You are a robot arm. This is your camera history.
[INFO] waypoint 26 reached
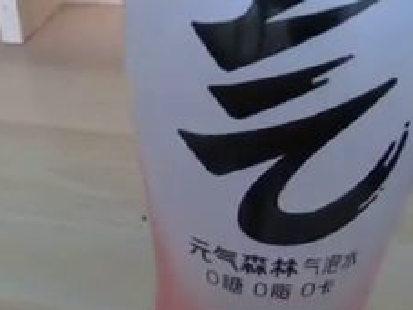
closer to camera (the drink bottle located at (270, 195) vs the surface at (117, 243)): the drink bottle located at (270, 195)
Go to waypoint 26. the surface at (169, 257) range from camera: 13cm
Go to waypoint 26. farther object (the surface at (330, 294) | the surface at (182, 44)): the surface at (330, 294)
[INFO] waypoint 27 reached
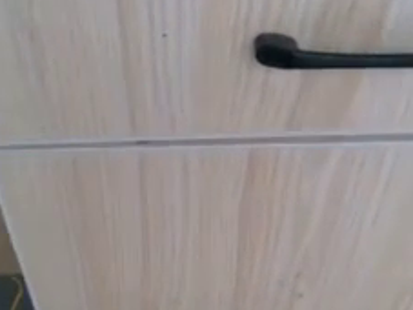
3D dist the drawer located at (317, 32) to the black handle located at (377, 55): 3cm
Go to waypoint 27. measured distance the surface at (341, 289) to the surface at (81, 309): 20cm
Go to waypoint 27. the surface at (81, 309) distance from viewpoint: 46cm
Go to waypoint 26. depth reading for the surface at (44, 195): 30cm
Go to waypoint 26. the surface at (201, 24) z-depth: 9cm
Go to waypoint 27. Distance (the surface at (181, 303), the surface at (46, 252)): 12cm
